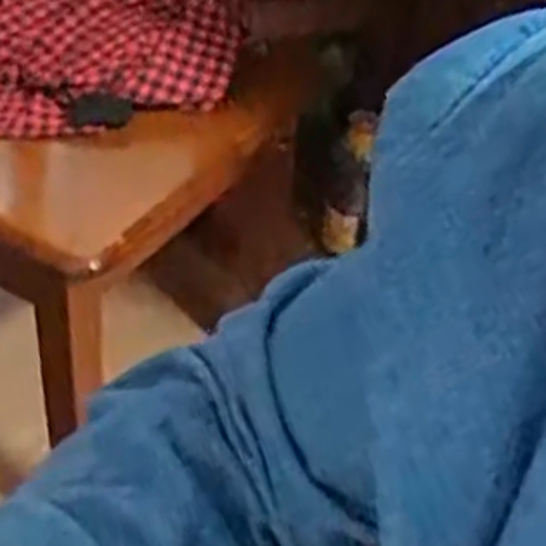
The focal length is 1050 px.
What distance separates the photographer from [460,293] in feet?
0.824

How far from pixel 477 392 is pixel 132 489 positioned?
137 millimetres

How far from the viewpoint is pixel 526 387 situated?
24.3 centimetres

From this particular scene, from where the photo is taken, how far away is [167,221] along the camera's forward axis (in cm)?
97.1

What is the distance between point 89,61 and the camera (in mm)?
1050

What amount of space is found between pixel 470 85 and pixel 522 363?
0.258 ft

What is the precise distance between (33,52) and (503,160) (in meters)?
0.904

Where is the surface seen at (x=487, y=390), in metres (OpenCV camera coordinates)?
(0.048, 0.026, 0.249)

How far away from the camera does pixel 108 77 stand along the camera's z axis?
104.3 centimetres

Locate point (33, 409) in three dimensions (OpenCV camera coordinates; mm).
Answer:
(-329, 187, 1450)

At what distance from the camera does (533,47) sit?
28.4 cm

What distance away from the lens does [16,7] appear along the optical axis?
1.118 meters

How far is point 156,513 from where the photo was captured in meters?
0.339

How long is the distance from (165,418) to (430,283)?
142mm

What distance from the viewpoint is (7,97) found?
1.057 metres

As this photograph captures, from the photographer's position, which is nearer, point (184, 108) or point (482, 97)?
point (482, 97)

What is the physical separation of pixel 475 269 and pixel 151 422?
0.156m

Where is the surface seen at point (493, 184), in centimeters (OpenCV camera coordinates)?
(5.2, -2.1, 25.3)

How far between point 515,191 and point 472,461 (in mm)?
63
